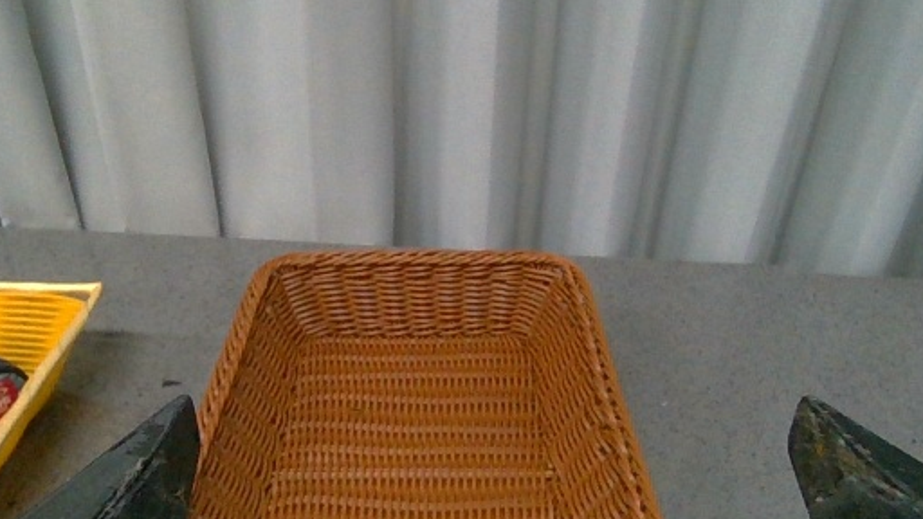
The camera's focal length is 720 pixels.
Report the horizontal and vertical correction that brings the gripper in line with the basket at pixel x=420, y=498. I need it in centimeters. Spell it out.
=> One centimetre to the left, twenty-six centimetres down
How far must I push the gripper forward so the fingertips line up with the basket (centimeters)? Spell it out.
=> Twenty-one centimetres
